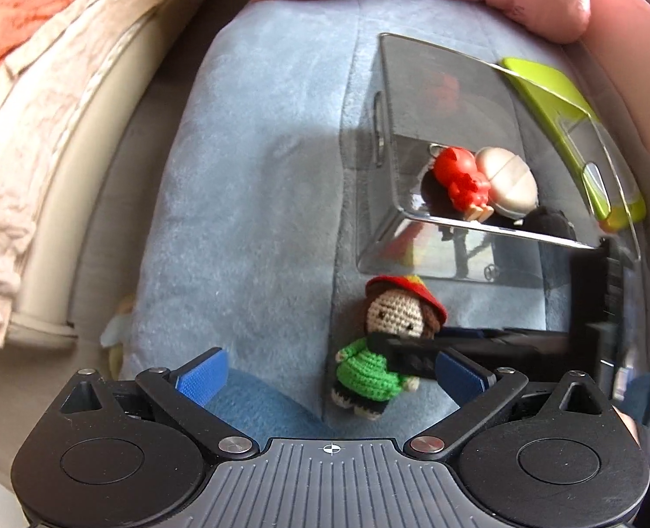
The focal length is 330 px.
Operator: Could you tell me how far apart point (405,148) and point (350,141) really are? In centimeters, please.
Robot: It's about 7.2 cm.
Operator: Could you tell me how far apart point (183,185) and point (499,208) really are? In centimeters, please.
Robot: It's about 36.6 cm.
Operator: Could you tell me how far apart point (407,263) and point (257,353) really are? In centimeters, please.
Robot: It's about 16.3 cm.
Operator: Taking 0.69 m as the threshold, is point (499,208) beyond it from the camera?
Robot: no
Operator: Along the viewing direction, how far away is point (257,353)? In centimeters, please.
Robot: It's roughly 29.4 cm from the lens.
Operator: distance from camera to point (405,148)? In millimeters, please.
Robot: Estimated at 388 mm.
